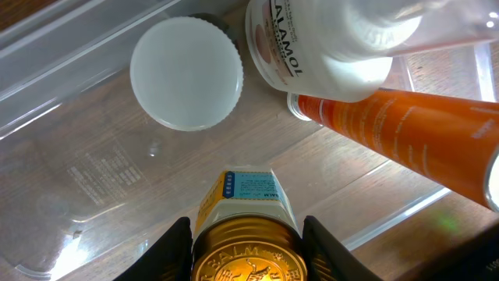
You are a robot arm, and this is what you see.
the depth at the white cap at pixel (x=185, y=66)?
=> It's about 11.7 cm away.
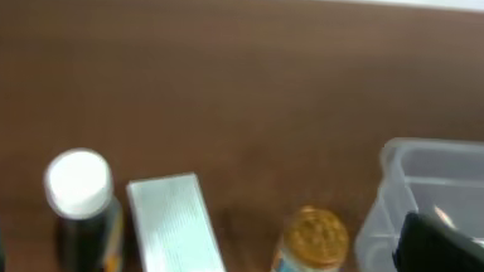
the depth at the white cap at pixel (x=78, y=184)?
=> It's about 20.8 cm away.
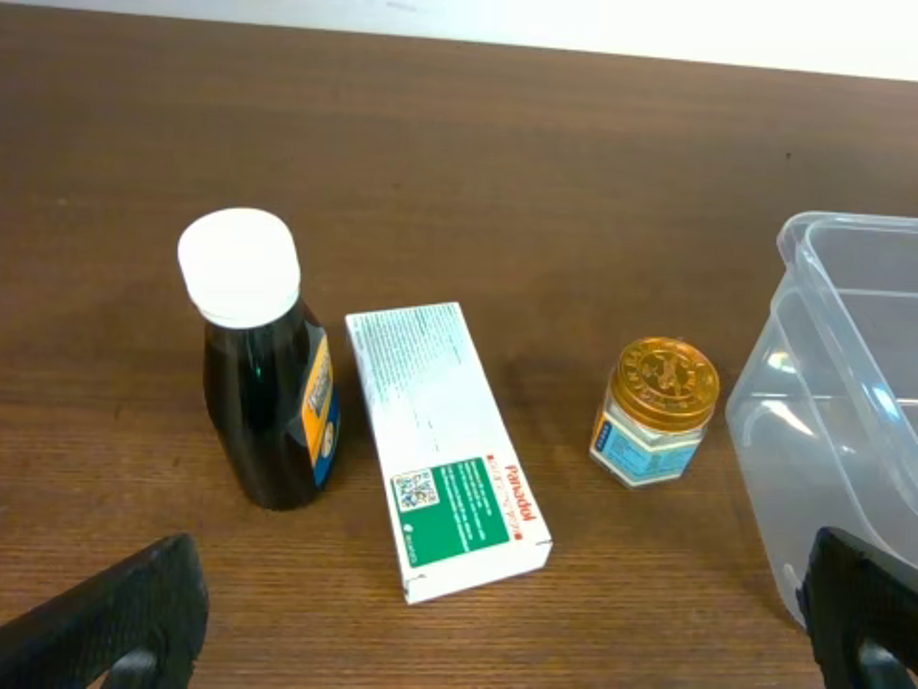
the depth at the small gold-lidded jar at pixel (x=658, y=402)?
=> It's about 22.6 cm away.
